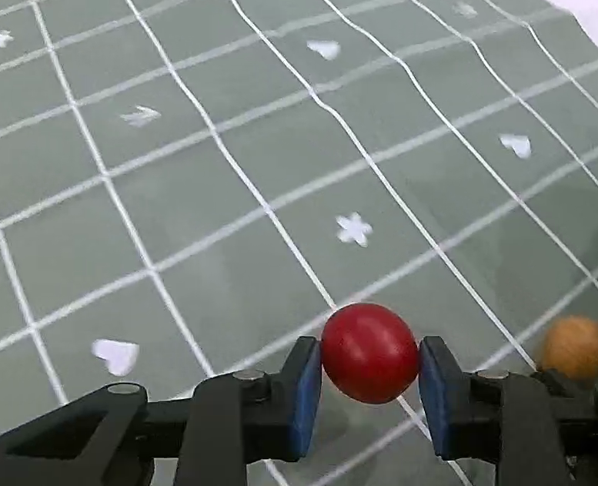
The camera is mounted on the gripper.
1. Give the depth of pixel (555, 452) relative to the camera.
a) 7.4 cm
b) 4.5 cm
a) 7.4 cm
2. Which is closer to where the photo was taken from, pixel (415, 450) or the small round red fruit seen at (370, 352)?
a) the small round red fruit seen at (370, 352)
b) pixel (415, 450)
a) the small round red fruit seen at (370, 352)
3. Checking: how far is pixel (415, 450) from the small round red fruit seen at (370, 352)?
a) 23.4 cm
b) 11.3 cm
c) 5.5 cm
c) 5.5 cm
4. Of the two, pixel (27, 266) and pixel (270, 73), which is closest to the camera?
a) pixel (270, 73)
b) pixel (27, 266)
b) pixel (27, 266)
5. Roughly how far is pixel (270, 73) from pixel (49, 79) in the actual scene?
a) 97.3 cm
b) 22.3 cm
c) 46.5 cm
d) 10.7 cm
d) 10.7 cm
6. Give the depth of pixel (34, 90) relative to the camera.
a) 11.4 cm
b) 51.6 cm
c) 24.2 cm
c) 24.2 cm
